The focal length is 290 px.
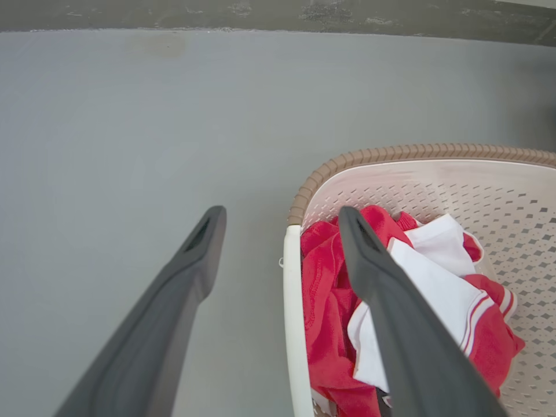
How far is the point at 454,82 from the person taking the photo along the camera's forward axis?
0.45m

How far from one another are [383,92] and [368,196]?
239mm

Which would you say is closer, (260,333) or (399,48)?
(260,333)

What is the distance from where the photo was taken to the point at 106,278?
29.3 centimetres

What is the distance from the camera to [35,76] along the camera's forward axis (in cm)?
36.2

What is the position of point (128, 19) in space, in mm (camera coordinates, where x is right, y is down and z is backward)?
(-220, -278, -396)

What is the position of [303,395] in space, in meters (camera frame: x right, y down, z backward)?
(0.013, 0.093, -0.143)

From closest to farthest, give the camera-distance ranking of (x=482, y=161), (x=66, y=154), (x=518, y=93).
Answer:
1. (x=482, y=161)
2. (x=66, y=154)
3. (x=518, y=93)

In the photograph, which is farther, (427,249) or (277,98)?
(277,98)

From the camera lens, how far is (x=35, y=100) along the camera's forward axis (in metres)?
0.35

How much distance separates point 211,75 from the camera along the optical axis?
396mm

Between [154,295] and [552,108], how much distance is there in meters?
0.65

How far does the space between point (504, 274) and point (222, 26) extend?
0.50 m

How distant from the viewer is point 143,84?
37.8 cm

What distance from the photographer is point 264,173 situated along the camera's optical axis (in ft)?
1.17

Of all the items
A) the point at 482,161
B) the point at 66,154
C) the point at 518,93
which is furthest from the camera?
the point at 518,93

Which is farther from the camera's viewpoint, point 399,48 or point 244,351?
point 399,48

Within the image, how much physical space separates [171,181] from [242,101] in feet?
0.49

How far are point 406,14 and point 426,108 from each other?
16.2 cm

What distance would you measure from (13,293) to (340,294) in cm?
32.5

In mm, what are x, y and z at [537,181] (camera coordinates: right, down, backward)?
(236, -24, -254)

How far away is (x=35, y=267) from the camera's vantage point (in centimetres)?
28.6

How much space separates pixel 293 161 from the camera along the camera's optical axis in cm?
36.5
